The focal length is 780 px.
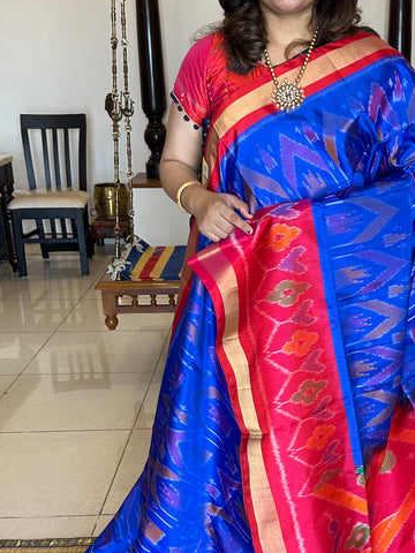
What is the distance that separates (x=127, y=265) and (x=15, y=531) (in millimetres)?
1516

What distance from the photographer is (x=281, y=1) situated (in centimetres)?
142

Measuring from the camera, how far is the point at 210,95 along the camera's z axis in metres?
1.51

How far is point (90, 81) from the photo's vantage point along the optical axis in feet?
18.0

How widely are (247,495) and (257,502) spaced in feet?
0.08

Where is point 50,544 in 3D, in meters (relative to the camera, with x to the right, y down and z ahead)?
(-0.43, 0.73, 2.11)

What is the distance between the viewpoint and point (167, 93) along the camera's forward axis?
5194 millimetres

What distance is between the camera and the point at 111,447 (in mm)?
2671

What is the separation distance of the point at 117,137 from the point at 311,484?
1.82 metres

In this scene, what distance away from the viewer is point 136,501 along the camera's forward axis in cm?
168

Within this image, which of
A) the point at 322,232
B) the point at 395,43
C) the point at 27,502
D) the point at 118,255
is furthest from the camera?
the point at 395,43

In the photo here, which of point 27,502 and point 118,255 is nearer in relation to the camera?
point 27,502

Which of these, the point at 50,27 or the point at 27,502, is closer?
the point at 27,502

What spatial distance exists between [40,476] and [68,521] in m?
0.31

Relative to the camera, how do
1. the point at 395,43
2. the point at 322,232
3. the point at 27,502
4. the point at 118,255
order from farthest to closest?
the point at 395,43 > the point at 118,255 > the point at 27,502 > the point at 322,232

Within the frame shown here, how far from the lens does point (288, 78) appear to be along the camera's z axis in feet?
4.66

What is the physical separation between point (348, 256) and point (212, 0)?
4.36m

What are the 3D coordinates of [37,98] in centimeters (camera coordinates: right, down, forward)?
(-114, -120, 557)

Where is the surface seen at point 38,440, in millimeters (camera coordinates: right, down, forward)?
(-589, 579, 2768)

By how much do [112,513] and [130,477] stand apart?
8.0 inches

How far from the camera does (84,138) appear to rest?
5.24 metres

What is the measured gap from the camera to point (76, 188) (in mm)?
5759

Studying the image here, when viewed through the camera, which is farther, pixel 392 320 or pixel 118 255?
pixel 118 255
